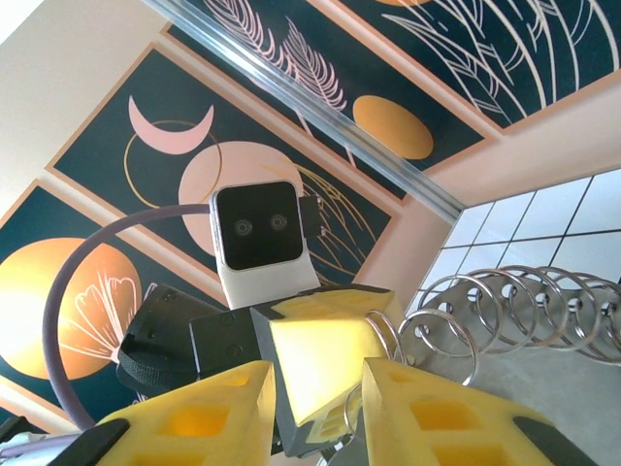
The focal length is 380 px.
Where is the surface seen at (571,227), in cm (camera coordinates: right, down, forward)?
(34.0, -1.2, 49.3)

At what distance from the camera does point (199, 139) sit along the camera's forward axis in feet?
2.54

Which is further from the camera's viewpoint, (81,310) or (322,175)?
(322,175)

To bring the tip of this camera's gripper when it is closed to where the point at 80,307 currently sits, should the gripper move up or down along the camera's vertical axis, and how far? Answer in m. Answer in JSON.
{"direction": "down", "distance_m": 0.095}

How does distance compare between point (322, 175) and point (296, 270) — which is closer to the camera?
point (296, 270)

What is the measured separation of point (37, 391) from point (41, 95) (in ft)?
1.79

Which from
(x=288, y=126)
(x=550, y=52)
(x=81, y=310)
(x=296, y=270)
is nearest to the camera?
(x=296, y=270)

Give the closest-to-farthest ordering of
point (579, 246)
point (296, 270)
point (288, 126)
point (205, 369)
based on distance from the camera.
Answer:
point (205, 369), point (296, 270), point (579, 246), point (288, 126)

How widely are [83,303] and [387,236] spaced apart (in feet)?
2.02

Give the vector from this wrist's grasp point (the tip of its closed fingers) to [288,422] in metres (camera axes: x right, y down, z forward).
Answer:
(-0.009, 0.029, 0.037)

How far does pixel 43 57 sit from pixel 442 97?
2.421 feet

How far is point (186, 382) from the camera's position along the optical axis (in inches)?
9.23

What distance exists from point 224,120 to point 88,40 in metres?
0.30

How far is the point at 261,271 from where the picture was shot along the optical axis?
0.639 feet

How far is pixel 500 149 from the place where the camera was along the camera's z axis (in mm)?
619

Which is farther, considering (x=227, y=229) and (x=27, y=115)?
(x=27, y=115)

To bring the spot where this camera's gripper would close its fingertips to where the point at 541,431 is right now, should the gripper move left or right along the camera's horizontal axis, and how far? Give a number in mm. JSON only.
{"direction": "right", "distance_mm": 34}

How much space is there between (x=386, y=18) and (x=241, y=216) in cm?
46.1

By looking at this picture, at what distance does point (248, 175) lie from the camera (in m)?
0.79

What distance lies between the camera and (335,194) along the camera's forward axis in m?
0.82

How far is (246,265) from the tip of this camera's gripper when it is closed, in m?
0.10

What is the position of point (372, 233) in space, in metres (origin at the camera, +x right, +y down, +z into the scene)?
(0.134, -0.008, 0.832)

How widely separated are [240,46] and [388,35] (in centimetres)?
36.3

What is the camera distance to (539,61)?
44.7 centimetres

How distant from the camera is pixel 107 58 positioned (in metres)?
0.75

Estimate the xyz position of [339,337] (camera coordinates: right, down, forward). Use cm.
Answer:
(0.9, 3.1, 11.8)

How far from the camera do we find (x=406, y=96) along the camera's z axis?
640 mm
